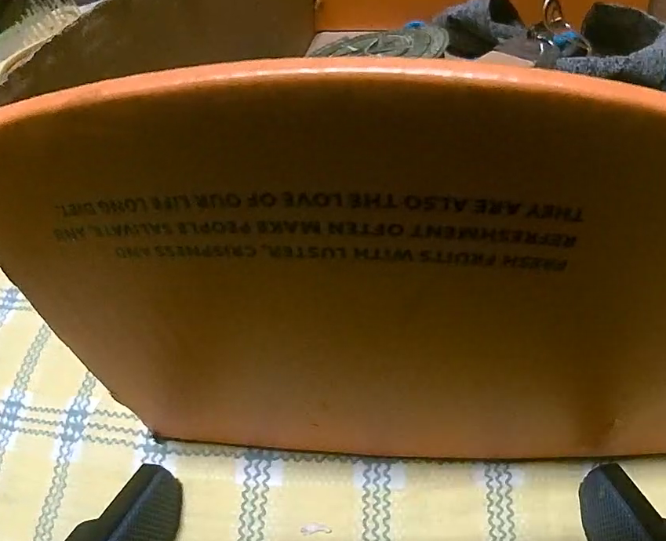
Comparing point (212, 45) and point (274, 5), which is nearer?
point (212, 45)

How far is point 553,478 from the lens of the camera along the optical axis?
0.325 ft

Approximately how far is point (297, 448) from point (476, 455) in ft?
0.137

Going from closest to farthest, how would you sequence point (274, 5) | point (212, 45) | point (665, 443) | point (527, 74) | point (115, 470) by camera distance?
point (527, 74), point (665, 443), point (115, 470), point (212, 45), point (274, 5)

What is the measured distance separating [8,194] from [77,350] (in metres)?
0.040

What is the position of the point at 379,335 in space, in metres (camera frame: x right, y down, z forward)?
(0.007, 0.009, 0.069)

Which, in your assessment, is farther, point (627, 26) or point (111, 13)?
point (627, 26)

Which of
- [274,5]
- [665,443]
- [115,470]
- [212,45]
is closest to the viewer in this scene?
[665,443]

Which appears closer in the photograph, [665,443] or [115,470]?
[665,443]

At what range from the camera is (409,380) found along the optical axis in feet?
0.255

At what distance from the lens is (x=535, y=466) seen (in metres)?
0.102

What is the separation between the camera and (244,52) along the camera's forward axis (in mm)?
180

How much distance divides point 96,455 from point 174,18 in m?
0.124

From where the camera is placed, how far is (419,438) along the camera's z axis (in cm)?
9.6

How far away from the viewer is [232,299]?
66 millimetres

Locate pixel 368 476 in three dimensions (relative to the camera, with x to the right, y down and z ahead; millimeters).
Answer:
(8, 48, 105)

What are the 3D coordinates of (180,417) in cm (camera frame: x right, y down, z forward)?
(-3.5, 3.2, 10.2)

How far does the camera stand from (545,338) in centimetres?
6.4

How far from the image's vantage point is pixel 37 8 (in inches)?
41.33

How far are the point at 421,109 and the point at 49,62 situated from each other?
0.248ft

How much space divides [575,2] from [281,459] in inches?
12.65

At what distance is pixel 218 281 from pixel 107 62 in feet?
0.228

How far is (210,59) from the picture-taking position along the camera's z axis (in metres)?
0.150
